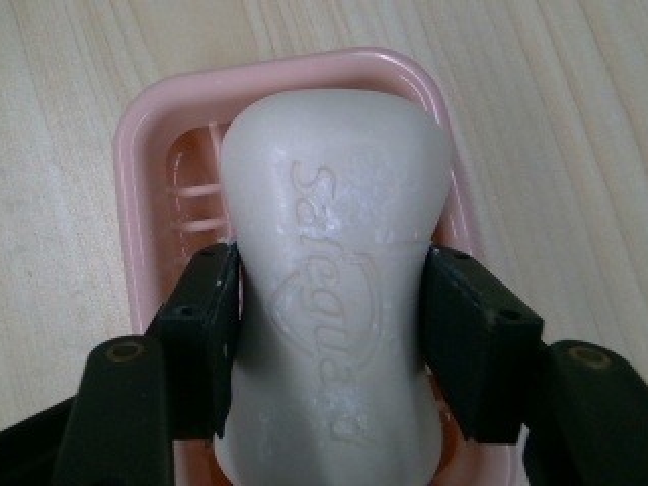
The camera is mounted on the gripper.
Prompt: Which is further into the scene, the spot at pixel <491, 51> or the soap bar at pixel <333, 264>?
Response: spot at pixel <491, 51>

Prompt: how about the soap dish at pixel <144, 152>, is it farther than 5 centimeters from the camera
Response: Yes

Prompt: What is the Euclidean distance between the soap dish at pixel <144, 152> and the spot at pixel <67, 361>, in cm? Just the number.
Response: 7.2

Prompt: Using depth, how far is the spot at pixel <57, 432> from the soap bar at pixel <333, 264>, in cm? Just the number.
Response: 5.0

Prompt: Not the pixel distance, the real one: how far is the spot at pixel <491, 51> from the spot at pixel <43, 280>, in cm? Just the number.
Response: 16.3

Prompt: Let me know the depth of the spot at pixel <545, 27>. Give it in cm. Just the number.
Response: 15.4

